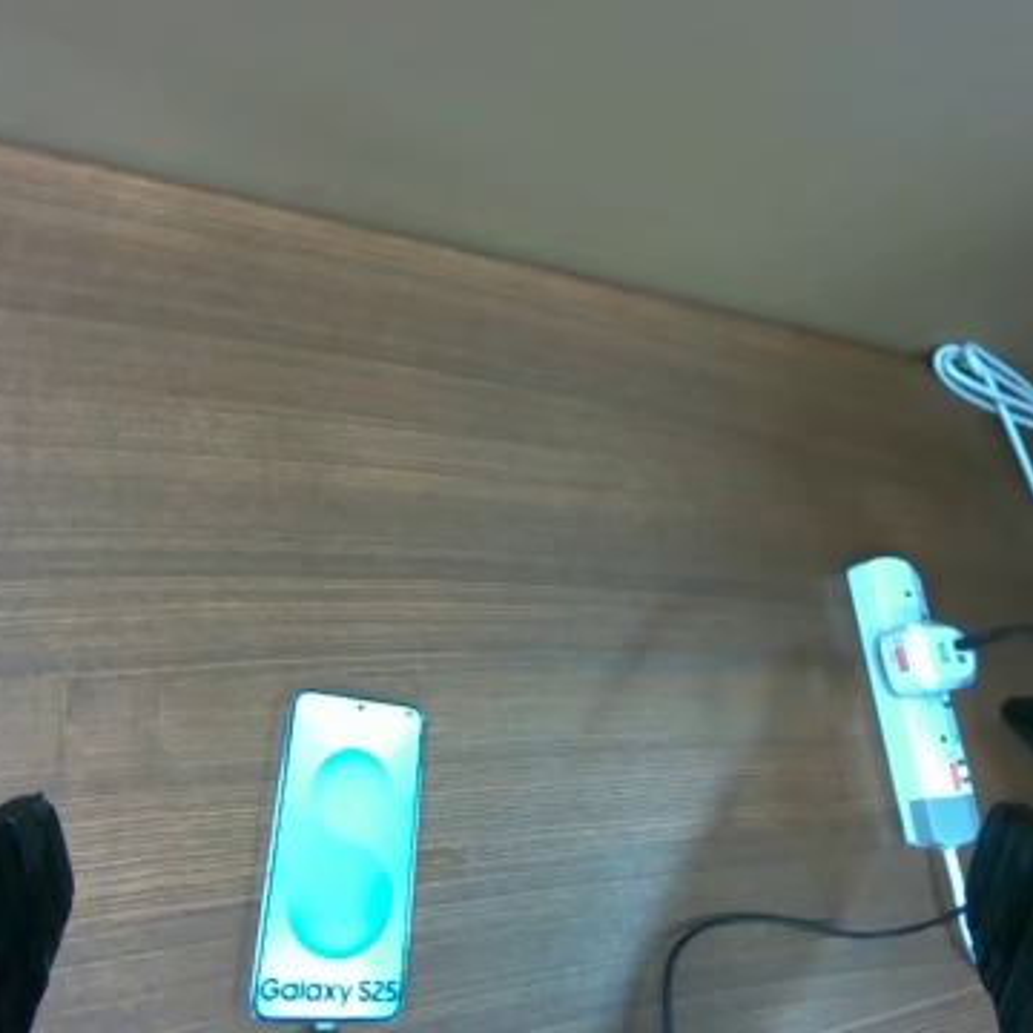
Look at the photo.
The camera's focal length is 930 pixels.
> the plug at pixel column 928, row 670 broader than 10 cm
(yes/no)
No.
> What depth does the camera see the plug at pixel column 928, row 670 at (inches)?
24.7 in.
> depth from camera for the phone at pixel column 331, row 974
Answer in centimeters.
41.6 cm.
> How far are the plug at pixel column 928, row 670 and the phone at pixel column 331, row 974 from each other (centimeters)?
42.8 cm.
